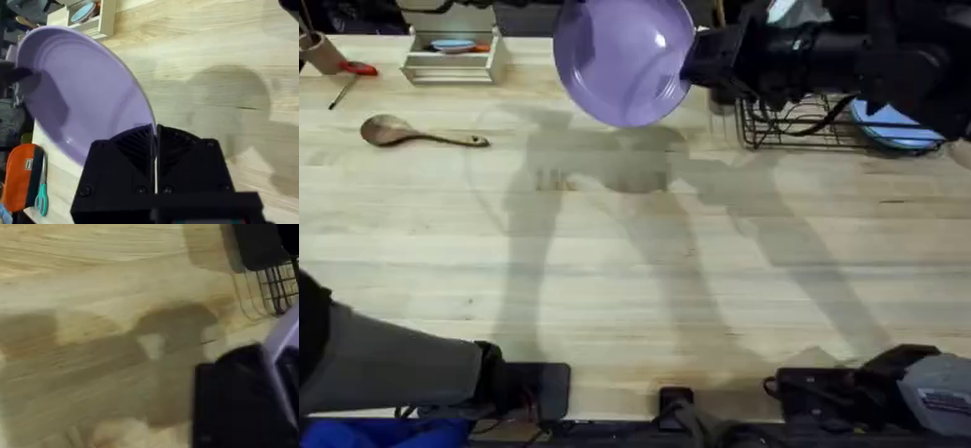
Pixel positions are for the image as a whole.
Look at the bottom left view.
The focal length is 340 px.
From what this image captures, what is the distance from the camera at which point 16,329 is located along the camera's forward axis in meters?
0.40

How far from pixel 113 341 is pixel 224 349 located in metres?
0.17

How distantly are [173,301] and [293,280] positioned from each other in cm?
25.4

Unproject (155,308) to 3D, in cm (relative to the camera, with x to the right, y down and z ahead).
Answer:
(0.8, -3.8, 47.5)

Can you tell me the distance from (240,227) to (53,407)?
0.35m

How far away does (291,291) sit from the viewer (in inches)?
23.02

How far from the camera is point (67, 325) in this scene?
426 mm

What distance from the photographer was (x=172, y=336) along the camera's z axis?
1.581ft

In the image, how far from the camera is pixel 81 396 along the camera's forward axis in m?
0.42

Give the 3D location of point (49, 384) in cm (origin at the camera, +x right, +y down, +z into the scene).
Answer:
(-11.3, 5.5, 41.2)

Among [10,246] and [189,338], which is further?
[189,338]

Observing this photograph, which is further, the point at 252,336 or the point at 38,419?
the point at 252,336

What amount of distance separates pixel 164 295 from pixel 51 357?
170 millimetres

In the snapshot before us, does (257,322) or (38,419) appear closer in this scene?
(38,419)

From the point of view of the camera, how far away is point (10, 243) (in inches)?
16.11

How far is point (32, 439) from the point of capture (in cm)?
39.9

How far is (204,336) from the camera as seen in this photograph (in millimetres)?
503
